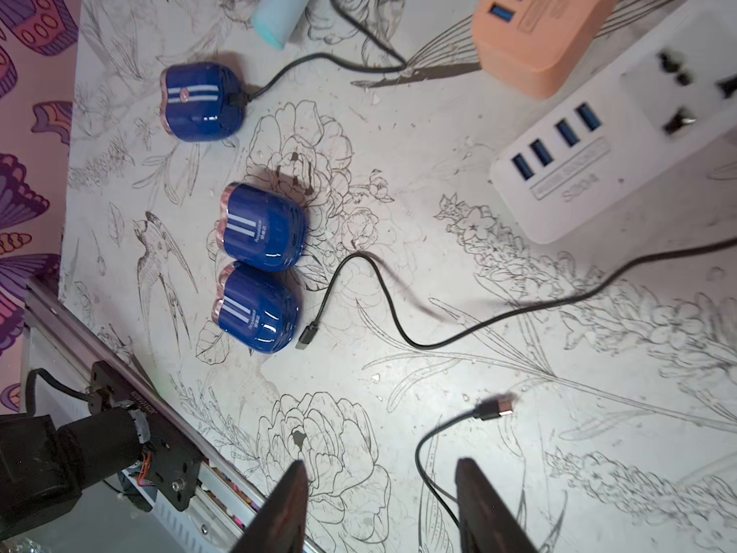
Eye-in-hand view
Question: How far must I translate sideways so my jaws align with the white strip at (196,87) (cm)? Reply in plain English.
Answer: Laterally, the white strip at (196,87) lies away from the gripper tips by 14.5 cm left.

Question: what's the forward distance to the white strip at (196,87) from the fingertips along the gripper's axis
Give it in cm. Reply in plain English.
Answer: Along where the gripper points, the separation between its tips and the white strip at (196,87) is 23.2 cm.

